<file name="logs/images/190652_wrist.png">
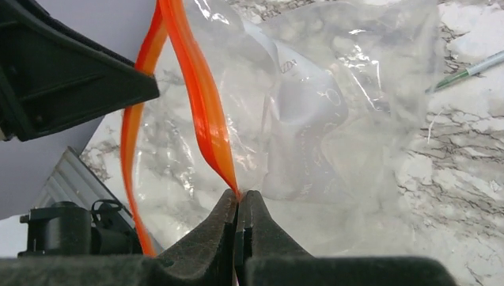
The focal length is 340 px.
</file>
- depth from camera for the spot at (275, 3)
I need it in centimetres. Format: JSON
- {"answer_cm": 53.9}
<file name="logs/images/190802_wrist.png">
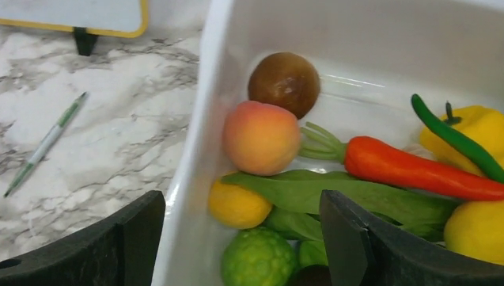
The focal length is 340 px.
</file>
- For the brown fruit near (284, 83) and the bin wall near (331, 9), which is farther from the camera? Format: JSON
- {"answer": "brown fruit"}
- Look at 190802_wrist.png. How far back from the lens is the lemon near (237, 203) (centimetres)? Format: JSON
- {"answer_cm": 30.7}
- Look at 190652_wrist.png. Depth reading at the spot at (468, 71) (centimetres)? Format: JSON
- {"answer_cm": 35.1}
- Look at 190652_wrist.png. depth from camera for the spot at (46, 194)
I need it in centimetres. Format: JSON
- {"answer_cm": 68.3}
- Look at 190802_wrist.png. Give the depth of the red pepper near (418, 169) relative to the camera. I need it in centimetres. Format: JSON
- {"answer_cm": 30.7}
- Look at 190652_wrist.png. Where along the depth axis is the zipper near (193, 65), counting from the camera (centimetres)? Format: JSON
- {"answer_cm": 10.7}
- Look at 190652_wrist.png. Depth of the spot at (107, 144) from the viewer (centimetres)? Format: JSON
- {"answer_cm": 63.8}
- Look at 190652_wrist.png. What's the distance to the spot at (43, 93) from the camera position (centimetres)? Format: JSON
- {"answer_cm": 19.7}
